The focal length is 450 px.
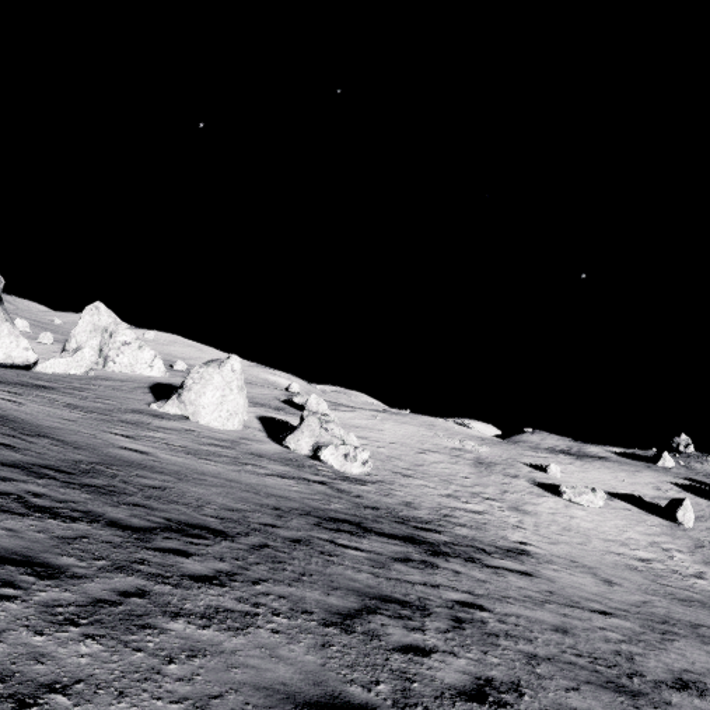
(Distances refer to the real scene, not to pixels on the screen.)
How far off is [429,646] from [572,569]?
15435 millimetres

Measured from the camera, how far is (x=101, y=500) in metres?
9.28

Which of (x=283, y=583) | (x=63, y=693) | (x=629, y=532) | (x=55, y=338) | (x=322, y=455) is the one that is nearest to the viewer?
(x=63, y=693)

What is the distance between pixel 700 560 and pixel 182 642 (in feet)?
121

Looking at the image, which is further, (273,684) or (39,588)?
(39,588)

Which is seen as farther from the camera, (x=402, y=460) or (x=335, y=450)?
(x=402, y=460)

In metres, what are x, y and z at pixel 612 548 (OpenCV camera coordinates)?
(16.35, 12.34, 28.38)

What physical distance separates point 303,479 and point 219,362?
12.3m

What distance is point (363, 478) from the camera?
1005 inches

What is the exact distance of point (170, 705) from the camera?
3.83 metres

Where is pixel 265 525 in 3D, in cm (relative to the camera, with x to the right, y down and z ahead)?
(-225, 433, 1134)

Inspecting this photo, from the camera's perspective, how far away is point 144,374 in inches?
1885

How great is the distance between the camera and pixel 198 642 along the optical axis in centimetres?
499

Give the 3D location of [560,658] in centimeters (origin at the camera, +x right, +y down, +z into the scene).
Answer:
(369, 546, 804)

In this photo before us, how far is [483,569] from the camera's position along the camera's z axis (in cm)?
1389

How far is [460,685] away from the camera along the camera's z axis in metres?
5.88

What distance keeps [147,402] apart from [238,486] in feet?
62.0

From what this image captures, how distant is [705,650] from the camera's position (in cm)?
1172

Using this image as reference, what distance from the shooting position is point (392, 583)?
966 cm

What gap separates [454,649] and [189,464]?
1224cm

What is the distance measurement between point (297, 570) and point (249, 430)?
877 inches

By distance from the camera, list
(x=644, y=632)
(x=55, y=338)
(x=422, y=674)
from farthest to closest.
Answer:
(x=55, y=338)
(x=644, y=632)
(x=422, y=674)

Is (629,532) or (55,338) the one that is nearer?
(629,532)
